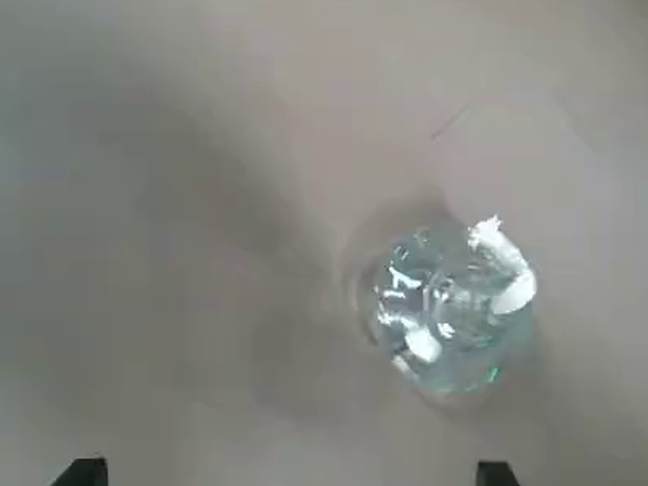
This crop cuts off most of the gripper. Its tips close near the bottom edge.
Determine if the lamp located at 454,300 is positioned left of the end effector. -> no
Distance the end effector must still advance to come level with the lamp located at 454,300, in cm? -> 13.6 cm
